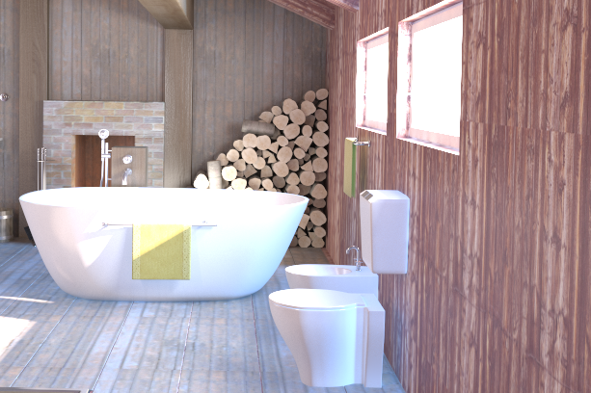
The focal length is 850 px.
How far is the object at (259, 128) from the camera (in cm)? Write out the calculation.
Endpoints: (241, 125), (276, 130)
Real size: about 31.5 cm
Size in pixels = sqrt((276 - 241)^2 + (130 - 125)^2) = 35 px
Distance = focal length * real size / size in pixels = 850 * 31.5 / 35 = 765.0 cm
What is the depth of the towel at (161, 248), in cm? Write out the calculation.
Endpoints: (132, 251), (190, 251)
Real size: about 36.6 cm
Size in pixels = 190 - 132 = 58 px
Distance = focal length * real size / size in pixels = 850 * 36.6 / 58 = 536.4 cm
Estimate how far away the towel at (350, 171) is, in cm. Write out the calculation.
Endpoints: (350, 137), (349, 196)
Real size: about 37.6 cm
Size in pixels = sqrt((350 - 349)^2 + (196 - 137)^2) = 59 px
Distance = focal length * real size / size in pixels = 850 * 37.6 / 59 = 541.7 cm
